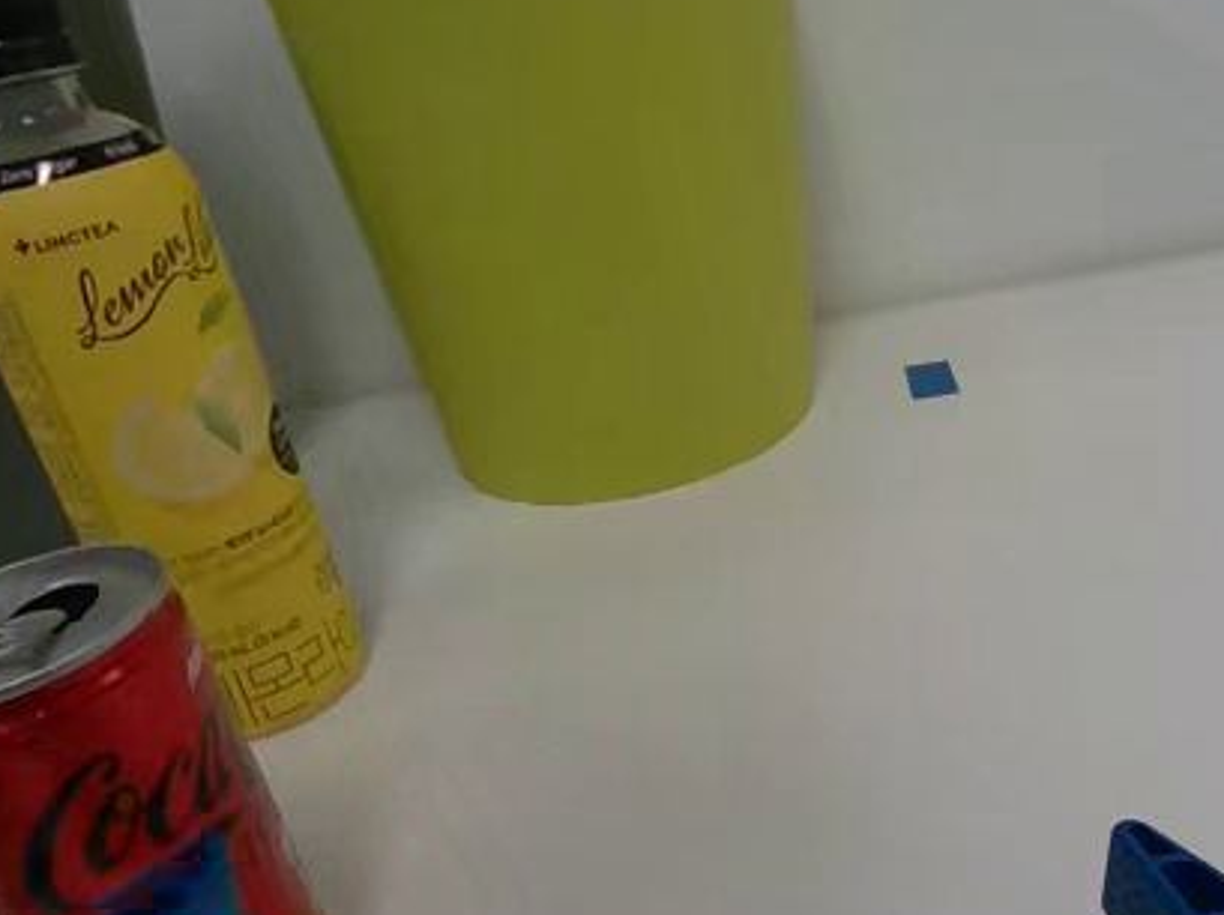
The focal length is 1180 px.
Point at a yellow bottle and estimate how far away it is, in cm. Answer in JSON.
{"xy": [97, 276], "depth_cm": 28.3}
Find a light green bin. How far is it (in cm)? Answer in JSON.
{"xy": [567, 97], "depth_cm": 37.2}
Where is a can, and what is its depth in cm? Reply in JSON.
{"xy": [94, 728], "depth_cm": 19.0}
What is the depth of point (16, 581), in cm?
21.7
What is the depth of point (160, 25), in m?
0.535
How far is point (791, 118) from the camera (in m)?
0.435
